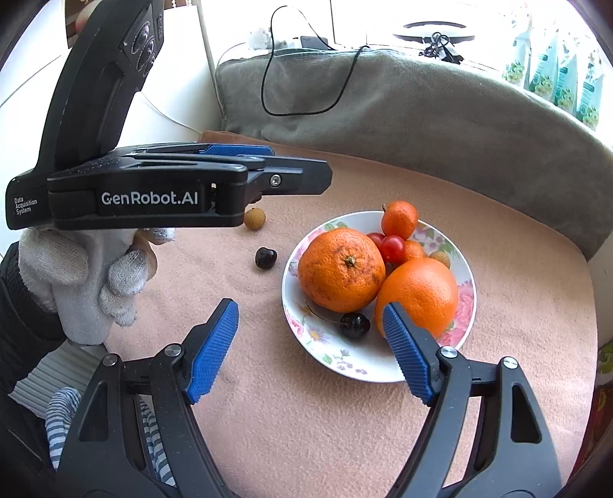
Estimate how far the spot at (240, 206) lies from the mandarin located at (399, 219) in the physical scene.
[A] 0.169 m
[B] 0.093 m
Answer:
[A] 0.169 m
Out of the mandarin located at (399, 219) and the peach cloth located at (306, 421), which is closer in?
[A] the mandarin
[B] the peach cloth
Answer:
[B] the peach cloth
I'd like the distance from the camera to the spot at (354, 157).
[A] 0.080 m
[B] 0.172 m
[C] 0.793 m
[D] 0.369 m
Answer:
[D] 0.369 m
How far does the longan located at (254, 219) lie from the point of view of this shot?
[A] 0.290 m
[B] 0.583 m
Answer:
[A] 0.290 m
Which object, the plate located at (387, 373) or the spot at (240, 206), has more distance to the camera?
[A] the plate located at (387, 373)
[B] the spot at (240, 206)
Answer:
[A] the plate located at (387, 373)
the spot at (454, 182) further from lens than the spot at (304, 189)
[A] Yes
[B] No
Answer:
[A] Yes
